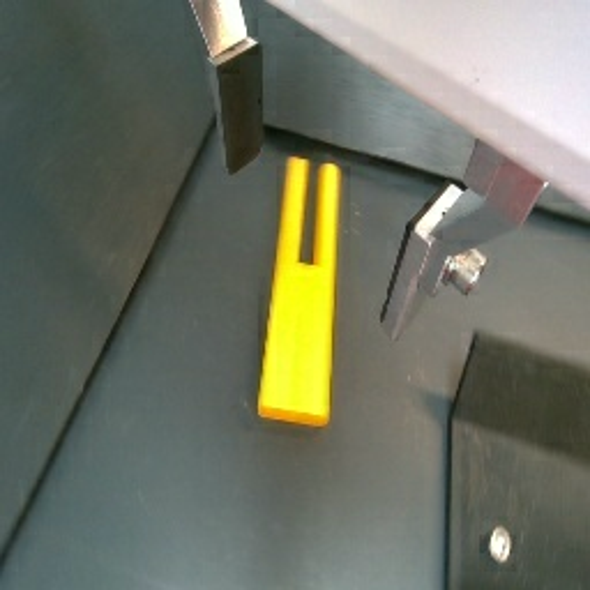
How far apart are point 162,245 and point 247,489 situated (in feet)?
0.459

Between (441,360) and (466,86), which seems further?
(441,360)

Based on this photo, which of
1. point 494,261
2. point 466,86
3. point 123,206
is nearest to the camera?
point 466,86

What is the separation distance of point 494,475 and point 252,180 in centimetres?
22.0

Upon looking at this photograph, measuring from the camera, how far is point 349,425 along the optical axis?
20.9cm

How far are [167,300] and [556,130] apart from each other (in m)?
0.219

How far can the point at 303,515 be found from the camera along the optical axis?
18.8cm

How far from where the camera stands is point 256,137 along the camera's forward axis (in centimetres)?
15.0

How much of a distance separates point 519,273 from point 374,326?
0.388 feet

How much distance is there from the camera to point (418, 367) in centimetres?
22.7

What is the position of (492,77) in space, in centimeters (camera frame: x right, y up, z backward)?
(3.4, 2.8, -6.0)

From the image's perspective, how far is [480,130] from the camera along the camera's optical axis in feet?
0.211

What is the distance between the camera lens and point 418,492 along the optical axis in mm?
196

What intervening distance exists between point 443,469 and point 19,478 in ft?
0.727

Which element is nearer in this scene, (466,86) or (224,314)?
(466,86)

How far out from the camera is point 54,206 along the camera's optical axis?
200 millimetres

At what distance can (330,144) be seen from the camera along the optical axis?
0.295 m

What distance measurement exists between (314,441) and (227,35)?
15.6 centimetres

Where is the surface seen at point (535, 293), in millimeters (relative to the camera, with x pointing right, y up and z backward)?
(176, 2, -254)

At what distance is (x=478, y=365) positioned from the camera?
0.198 m

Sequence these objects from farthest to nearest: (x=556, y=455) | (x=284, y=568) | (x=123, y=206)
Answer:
(x=123, y=206)
(x=556, y=455)
(x=284, y=568)

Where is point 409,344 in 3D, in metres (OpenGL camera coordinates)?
(0.078, -0.023, -0.233)

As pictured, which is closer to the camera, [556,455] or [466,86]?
[466,86]
